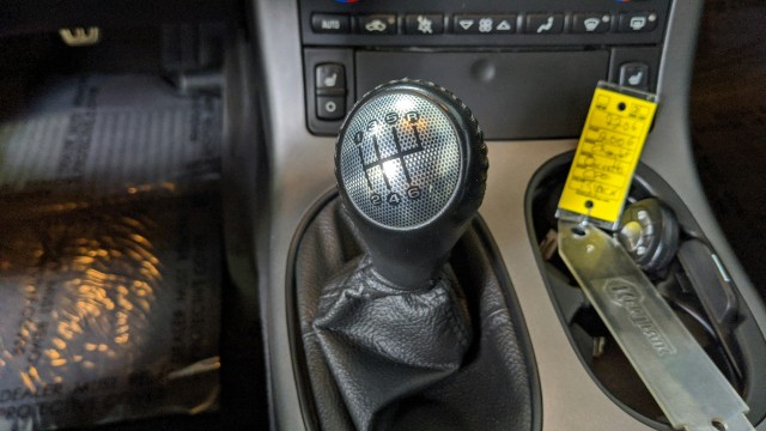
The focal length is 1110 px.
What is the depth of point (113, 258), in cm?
61.6
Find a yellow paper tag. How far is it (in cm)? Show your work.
Location: (607, 153)
Opposite edges: (581, 218), (630, 90)
Apparent size = sqrt((630 - 581)**2 + (218 - 90)**2) = 137 px
Actual size ~ 6.2 cm
Distance = focal length * actual size / apparent size = 1110 * 6.2 / 137 = 50.2 cm
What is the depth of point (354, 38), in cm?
49.0
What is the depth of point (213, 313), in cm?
60.1
